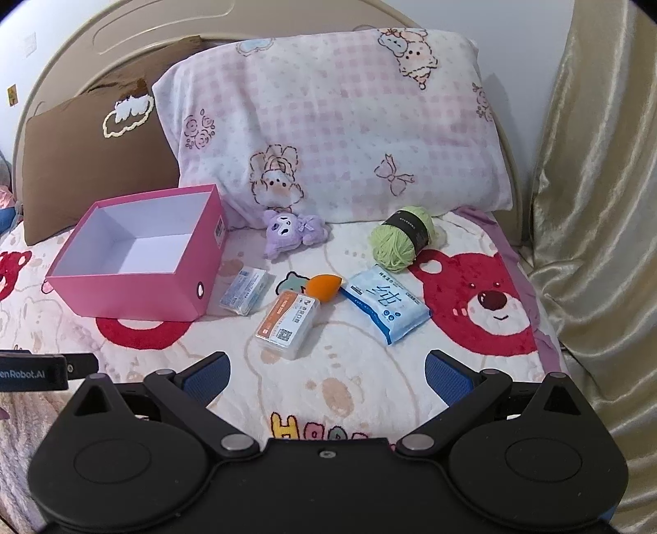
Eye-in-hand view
Q: Kindly provide the distance between point [559, 245] and point [302, 256]. In centimeters, please. Answer in JSON.
A: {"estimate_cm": 74.2}
Q: Looking at this photo, what's the depth of point [437, 279]? In centimeters, please. Answer in JSON.
A: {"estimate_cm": 46.7}
Q: Is point [569, 241] more in the foreground than point [481, 46]? Answer in JSON.
A: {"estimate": false}
